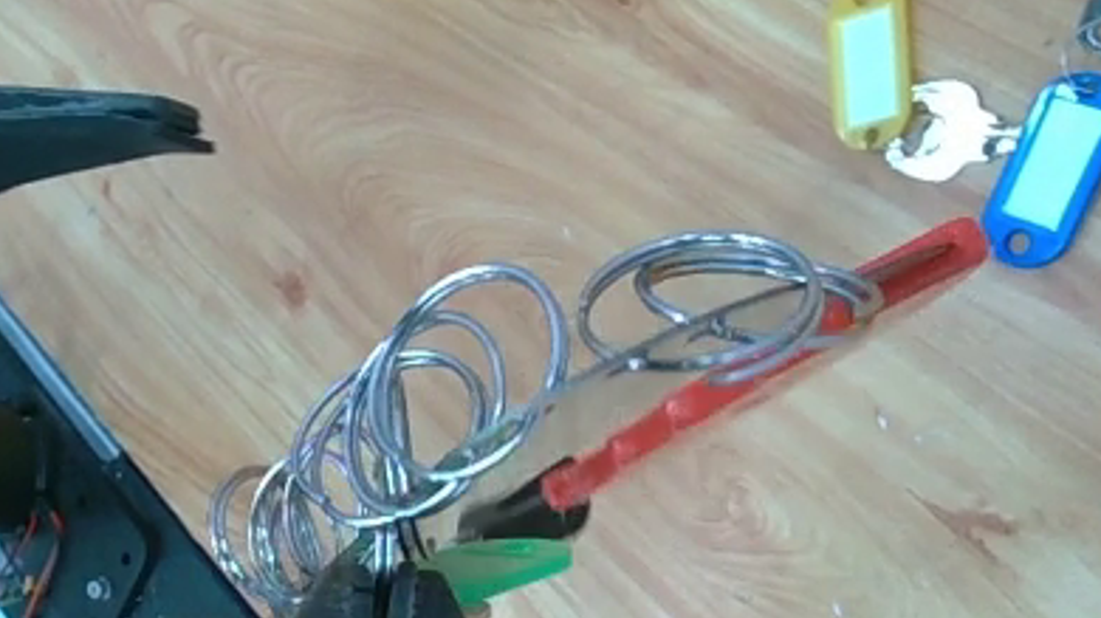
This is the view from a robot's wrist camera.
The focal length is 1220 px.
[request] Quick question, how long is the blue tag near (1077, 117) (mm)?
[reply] 48mm.
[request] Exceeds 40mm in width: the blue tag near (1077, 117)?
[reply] No.
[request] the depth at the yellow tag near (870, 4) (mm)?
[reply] 328mm.
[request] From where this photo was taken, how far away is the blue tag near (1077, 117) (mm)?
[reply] 293mm.
